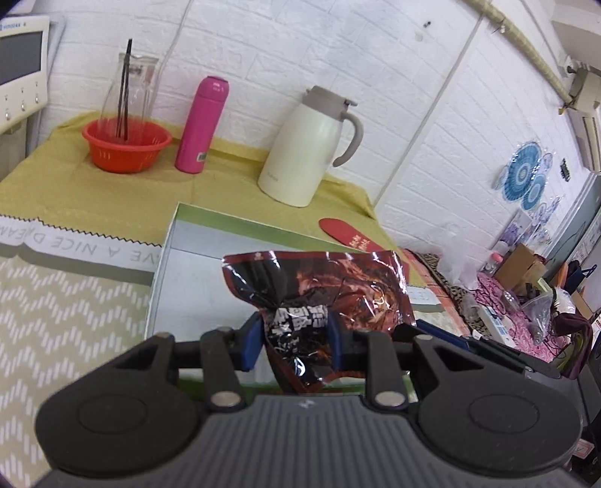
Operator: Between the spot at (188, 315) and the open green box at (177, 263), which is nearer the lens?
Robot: The spot at (188, 315)
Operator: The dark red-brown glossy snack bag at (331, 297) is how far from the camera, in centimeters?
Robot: 17.9cm
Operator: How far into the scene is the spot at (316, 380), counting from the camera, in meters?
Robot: 0.141m
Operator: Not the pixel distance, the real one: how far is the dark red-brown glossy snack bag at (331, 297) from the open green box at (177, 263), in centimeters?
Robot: 21.7cm
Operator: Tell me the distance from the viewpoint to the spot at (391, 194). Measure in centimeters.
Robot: 81.8cm
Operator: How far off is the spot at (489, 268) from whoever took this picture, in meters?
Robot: 1.273m
